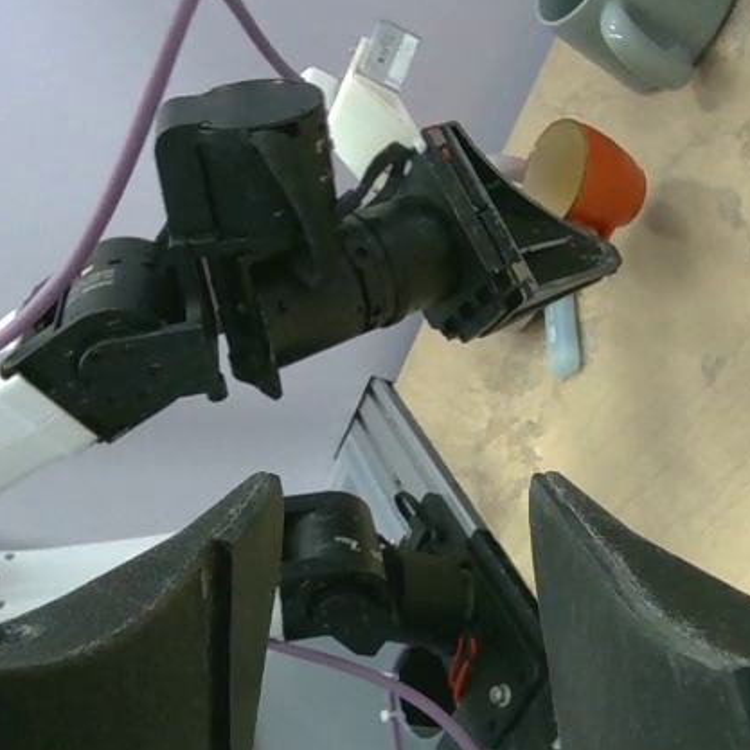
Could you tell me the width of the orange mug?
A) 32 millimeters
B) 50 millimeters
=> B)
What is the maximum extent of the orange mug?
A) 24 millimeters
B) 41 millimeters
C) 71 millimeters
=> C)
Distance from the handle near (655,62) to the orange mug near (587,182)?
A) 213 millimeters
B) 98 millimeters
C) 45 millimeters
=> B)
Give me the range from the camera to the orange mug.
A) 1023 millimeters
B) 419 millimeters
C) 1598 millimeters
D) 655 millimeters
=> B)
